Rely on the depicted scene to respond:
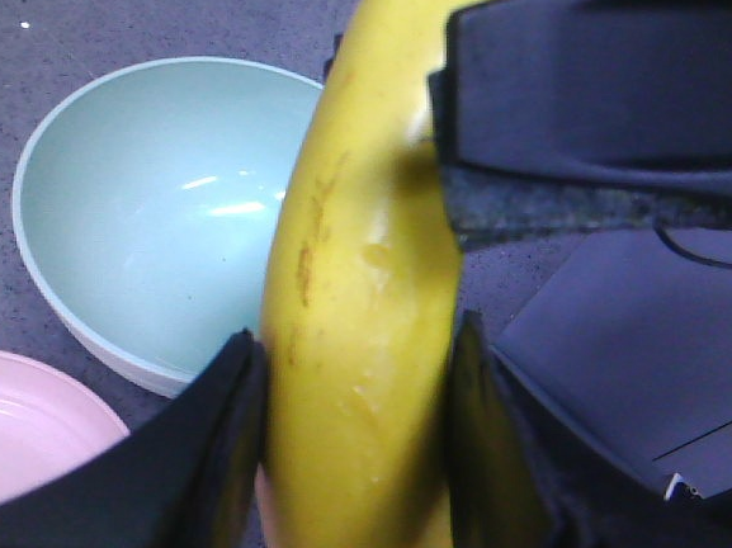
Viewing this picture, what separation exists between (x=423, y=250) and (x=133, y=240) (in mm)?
287

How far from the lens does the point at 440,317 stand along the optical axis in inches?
4.54

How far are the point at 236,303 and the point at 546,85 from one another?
1.009ft

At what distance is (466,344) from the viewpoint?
116mm

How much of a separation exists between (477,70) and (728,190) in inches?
1.38

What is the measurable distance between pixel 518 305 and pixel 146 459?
389 mm

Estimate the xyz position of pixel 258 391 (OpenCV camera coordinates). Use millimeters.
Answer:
(-19, 20, 109)

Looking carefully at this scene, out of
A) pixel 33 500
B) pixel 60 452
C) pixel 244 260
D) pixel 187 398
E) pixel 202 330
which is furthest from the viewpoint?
pixel 244 260

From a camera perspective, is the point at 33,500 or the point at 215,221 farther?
the point at 215,221

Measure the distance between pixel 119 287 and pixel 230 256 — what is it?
0.228 feet

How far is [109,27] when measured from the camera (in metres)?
0.481

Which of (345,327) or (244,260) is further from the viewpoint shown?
(244,260)

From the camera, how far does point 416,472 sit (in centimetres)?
11.4

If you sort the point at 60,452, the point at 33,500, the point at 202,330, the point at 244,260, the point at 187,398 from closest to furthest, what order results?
the point at 33,500 → the point at 187,398 → the point at 60,452 → the point at 202,330 → the point at 244,260

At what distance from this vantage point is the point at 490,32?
7.8cm

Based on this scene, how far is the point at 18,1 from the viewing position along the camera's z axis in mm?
469

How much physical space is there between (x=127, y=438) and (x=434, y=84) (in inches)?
2.46

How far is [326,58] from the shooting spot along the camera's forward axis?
0.537 metres

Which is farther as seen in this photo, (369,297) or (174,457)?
(369,297)

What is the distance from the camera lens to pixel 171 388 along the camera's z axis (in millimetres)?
256

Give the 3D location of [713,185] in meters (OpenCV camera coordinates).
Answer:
(0.044, -0.011, 0.078)

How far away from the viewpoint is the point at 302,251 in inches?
4.44

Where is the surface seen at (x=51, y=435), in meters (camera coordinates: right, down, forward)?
(-0.148, 0.076, 0.300)
